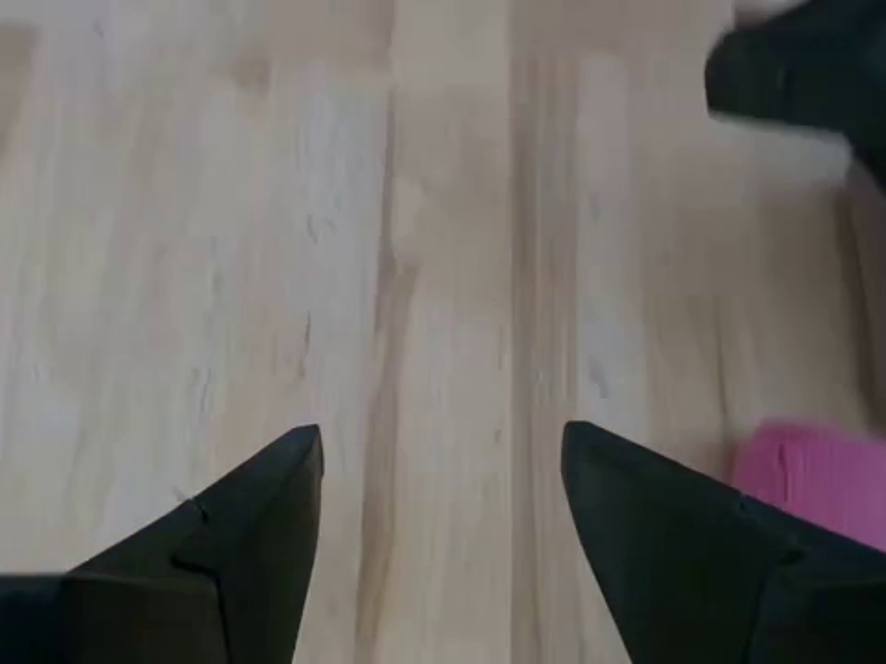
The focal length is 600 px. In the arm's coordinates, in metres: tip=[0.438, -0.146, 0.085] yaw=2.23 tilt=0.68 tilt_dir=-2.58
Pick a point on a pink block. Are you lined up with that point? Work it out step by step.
Pink block: at (818, 484)
Where the gripper would land if lowered straight down: (403, 483)
Gap right in the picture ≈ 0.108 m
Gap up in the picture ≈ -0.003 m
Picture right, in the arm's axes = (cos(yaw), sin(yaw)) = (cos(2.23), sin(2.23)) = (-0.612, 0.790)
Picture up, in the arm's axes = (-sin(yaw), cos(yaw)) = (-0.790, -0.612)
Move = gap right × picture right + gap up × picture up = 0.108 × (-0.612, 0.790) + (-0.003) × (-0.790, -0.612) = (-0.064, 0.087) m
Goal = tip + move = (0.438, -0.146) + (-0.064, 0.087) = (0.374, -0.059) m
Distance to move = √((-0.064)² + 0.087²) = 0.108 m
Lined up (within 0.02 m)? 0.108 ≥ 0.02, so no
